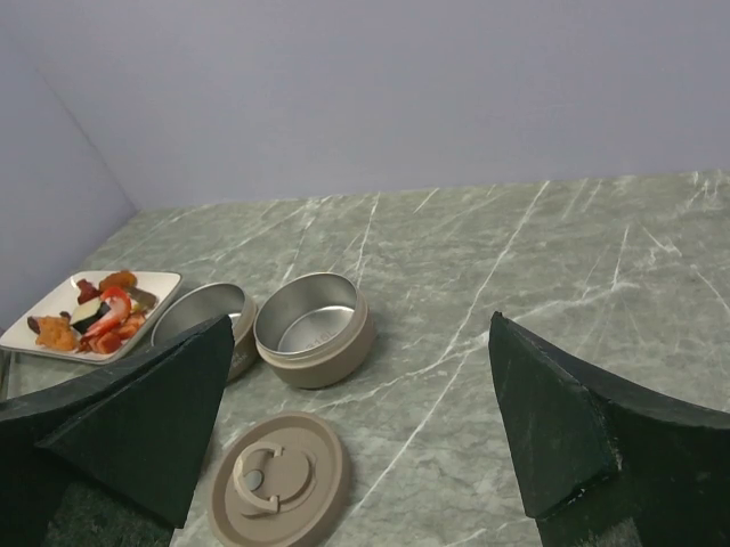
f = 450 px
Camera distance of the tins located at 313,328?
around 48.5 centimetres
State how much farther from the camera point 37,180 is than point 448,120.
around 18.5 centimetres
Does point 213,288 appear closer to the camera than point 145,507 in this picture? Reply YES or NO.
NO
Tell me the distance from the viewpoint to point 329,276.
around 47.5 centimetres
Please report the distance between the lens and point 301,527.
around 32.4 centimetres
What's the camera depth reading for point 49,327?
around 57.9 centimetres
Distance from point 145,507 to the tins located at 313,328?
around 39.2 centimetres
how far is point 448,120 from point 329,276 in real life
around 27.2 centimetres
